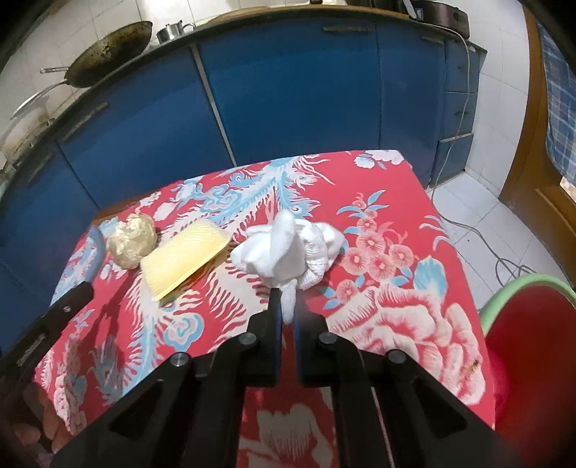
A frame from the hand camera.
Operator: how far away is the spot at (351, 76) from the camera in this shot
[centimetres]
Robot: Approximately 45cm.
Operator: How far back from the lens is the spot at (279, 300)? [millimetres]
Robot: 109mm.
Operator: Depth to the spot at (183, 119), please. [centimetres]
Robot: It's 39cm away.
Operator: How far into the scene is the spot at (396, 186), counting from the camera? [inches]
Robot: Estimated at 8in.
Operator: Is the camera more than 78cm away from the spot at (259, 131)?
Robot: no
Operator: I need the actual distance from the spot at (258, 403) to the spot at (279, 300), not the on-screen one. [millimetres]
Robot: It's about 71mm.
